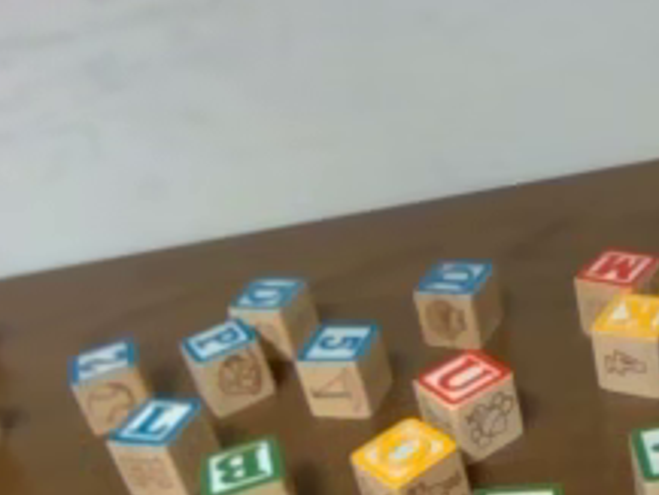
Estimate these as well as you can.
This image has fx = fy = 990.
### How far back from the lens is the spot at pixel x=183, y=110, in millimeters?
629 mm

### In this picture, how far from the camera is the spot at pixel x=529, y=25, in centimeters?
58.1 cm

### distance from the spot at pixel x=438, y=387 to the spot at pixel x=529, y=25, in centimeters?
28.0 cm

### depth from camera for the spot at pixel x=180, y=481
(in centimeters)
40.7 cm

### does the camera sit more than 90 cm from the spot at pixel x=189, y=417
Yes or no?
no

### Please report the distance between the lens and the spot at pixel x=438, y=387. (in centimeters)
38.5 cm

